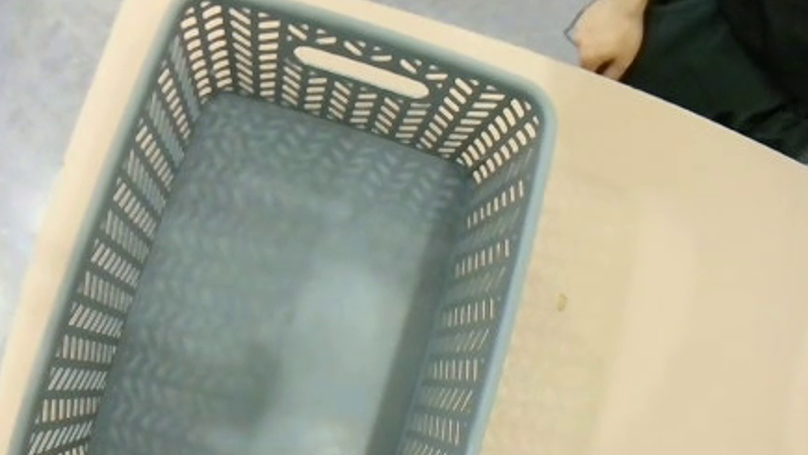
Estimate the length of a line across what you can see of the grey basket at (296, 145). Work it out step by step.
Physical size ≈ 22.5 cm
Edges: (82, 242), (499, 372)
Size in pixels = √((499 - 82)² + (372 - 242)²) = 437 px
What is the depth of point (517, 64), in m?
0.489
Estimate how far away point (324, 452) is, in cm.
44.1
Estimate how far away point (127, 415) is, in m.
0.434
